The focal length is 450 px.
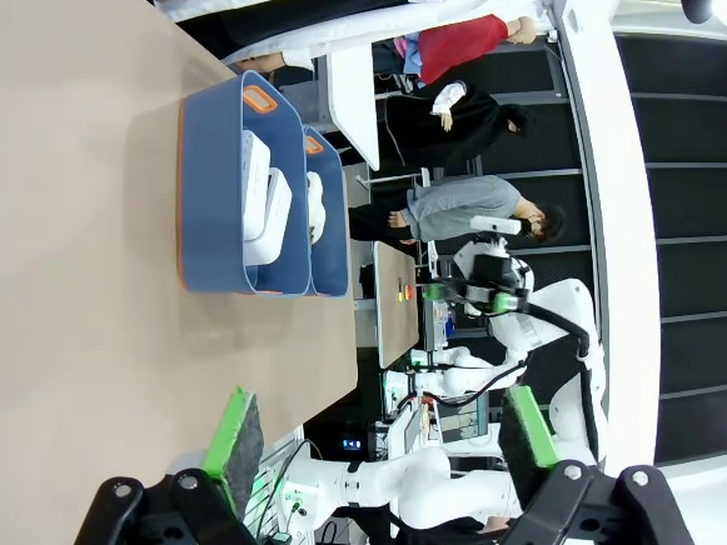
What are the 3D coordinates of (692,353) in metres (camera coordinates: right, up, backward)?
(3.126, -0.758, -3.464)

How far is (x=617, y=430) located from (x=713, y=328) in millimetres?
1375

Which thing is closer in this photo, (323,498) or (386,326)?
(323,498)

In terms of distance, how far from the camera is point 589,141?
3832 mm

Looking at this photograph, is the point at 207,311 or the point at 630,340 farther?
the point at 630,340

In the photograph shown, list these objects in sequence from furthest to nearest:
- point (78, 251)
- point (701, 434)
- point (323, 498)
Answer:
point (701, 434) > point (323, 498) > point (78, 251)

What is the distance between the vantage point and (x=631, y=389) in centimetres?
361.1

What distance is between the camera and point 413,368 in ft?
8.05

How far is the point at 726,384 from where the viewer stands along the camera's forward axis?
3.32 metres

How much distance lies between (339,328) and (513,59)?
13.935 ft

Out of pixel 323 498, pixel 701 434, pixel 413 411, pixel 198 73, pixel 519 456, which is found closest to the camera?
pixel 519 456

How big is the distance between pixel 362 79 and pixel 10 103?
152.3 centimetres

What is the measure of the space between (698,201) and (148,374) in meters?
4.62

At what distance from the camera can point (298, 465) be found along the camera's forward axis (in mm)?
1007

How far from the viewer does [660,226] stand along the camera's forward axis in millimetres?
3584

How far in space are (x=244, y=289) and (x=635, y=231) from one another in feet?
13.62

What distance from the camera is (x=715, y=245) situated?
3.39m

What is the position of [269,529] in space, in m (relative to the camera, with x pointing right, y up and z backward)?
(-0.208, -0.569, -0.879)

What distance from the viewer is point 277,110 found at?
2.067 feet

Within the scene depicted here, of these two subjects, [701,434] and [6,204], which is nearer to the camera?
[6,204]

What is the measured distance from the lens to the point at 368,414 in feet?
6.71

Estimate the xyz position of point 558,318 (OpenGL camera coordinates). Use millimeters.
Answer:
(330, -77, -717)

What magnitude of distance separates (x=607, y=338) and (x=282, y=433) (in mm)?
3854
